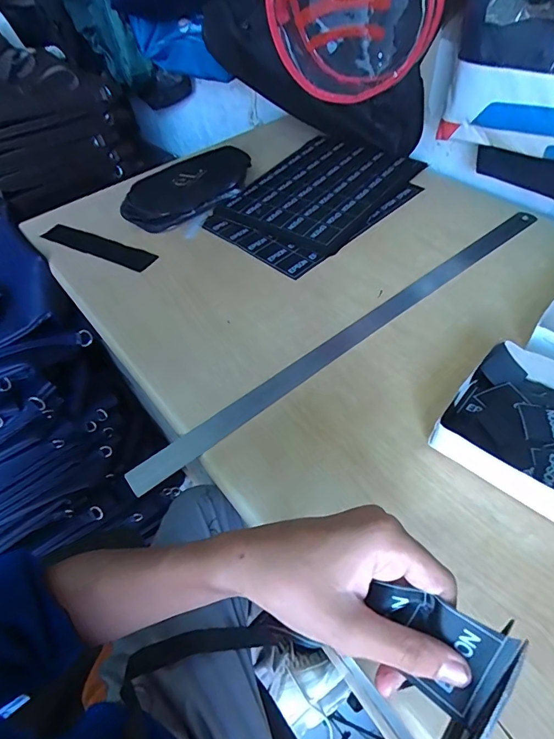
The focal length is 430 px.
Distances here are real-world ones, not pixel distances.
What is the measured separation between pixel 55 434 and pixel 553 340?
70.3 cm

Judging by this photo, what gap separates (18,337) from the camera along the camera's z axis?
0.636 meters

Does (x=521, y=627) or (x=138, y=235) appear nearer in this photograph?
(x=521, y=627)

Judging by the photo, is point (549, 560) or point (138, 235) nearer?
point (549, 560)

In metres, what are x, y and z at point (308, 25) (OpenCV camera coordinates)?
(0.041, -0.447, 0.565)

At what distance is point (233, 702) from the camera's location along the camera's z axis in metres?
0.491

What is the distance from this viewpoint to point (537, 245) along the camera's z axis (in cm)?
56.7

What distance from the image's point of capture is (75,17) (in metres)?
0.973

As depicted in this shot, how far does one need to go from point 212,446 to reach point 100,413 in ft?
1.465

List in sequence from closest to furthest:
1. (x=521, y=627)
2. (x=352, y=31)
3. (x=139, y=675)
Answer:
(x=521, y=627) → (x=139, y=675) → (x=352, y=31)

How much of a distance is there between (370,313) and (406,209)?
0.239m

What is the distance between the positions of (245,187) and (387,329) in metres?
0.367

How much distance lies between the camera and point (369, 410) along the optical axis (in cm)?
42.7

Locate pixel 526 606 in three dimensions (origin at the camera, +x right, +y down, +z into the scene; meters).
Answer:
(0.177, 0.168, 0.308)

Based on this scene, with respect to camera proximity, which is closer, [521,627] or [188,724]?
[521,627]

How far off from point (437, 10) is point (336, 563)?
2.087ft

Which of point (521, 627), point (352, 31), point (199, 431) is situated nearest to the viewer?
point (521, 627)

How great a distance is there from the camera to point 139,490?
0.391 metres

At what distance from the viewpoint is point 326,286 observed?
1.818 feet

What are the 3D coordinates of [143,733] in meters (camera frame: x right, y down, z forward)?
(-0.132, 0.358, 0.427)

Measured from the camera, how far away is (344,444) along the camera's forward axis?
0.410m

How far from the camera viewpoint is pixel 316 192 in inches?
27.17

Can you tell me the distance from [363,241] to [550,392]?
0.315 m
